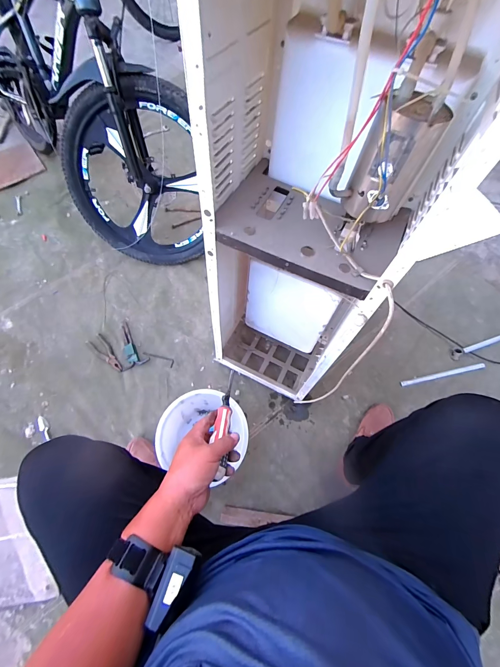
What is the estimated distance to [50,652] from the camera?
256 millimetres

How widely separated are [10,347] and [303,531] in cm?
114.9

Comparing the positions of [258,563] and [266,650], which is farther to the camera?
[258,563]

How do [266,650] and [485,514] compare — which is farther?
[485,514]

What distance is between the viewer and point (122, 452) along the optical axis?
525 millimetres

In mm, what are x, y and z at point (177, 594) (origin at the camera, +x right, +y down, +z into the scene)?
(-75, 271, 294)

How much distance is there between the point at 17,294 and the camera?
1.062m

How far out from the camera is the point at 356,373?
35.62 inches

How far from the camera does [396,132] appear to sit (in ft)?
1.013

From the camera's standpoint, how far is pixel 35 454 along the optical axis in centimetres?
41.8

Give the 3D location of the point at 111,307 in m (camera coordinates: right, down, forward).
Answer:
(-0.515, -0.098, 1.049)

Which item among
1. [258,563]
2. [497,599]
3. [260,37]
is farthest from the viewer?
[497,599]

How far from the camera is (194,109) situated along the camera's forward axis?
307 millimetres

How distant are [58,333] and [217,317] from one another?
68.9 centimetres

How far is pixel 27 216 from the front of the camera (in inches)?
47.01

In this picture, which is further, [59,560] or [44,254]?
[44,254]

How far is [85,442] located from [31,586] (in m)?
0.601

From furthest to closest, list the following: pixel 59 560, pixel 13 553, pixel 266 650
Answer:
pixel 13 553, pixel 59 560, pixel 266 650

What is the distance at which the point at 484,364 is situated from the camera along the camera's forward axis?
916 millimetres

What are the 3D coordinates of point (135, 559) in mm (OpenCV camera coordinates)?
(-125, 246, 308)

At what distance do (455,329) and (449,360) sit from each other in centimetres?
11.8

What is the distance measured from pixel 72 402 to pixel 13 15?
1.196 metres

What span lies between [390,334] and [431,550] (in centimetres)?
66.2
